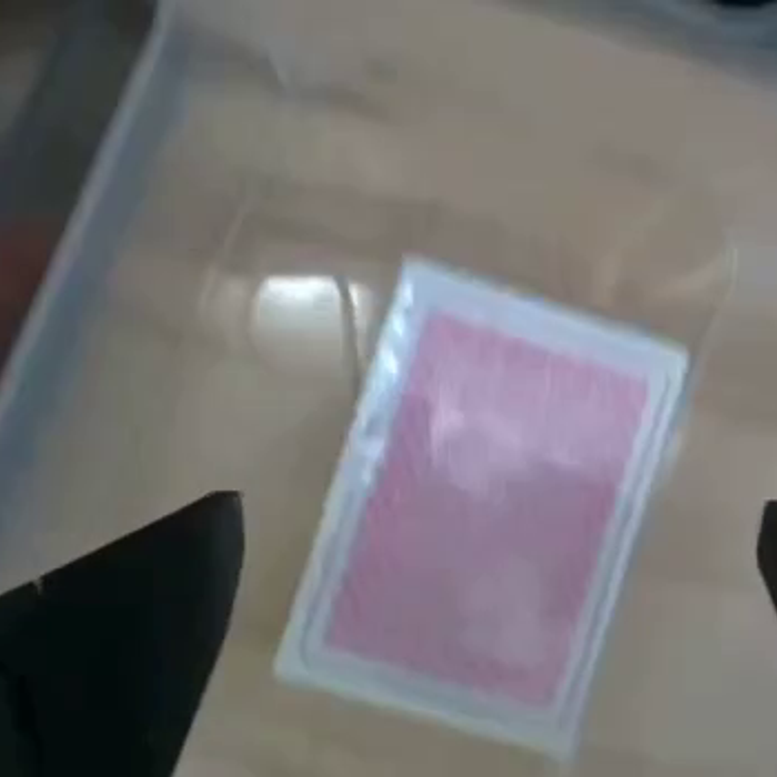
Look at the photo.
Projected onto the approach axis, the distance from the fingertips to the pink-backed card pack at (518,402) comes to 49mm.
